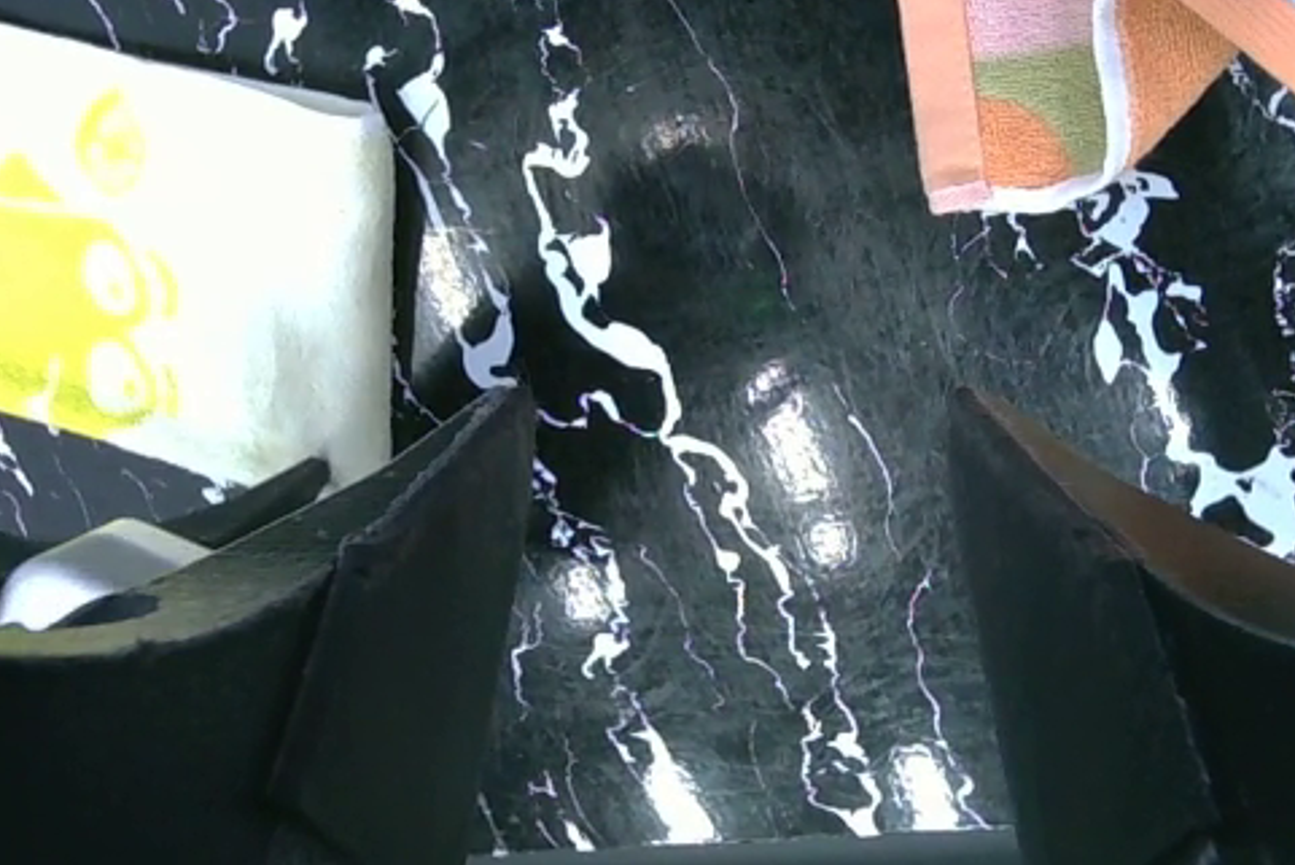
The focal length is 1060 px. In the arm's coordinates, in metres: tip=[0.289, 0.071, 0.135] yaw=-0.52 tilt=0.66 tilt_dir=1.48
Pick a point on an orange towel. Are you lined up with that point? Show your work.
Orange towel: at (1051, 66)
Going straight down, the gripper lands at: (896, 223)
Gap right in the image ≈ 0.036 m
Gap up in the image ≈ 0.040 m
Image right, in the arm's axes = (cos(yaw), sin(yaw)) = (cos(-0.52), sin(-0.52)) = (0.868, -0.497)
Image up, in the arm's axes = (-sin(yaw), cos(yaw)) = (0.497, 0.868)
Move = gap right × image right + gap up × image up = 0.036 × (0.868, -0.497) + 0.040 × (0.497, 0.868) = (0.051, 0.017) m
Target = tip + move = (0.289, 0.071) + (0.051, 0.017) = (0.340, 0.088) m
Length of the move = √(0.051² + 0.017²) = 0.054 m
Lined up (within 0.02 m)? 0.054 ≥ 0.02, so no
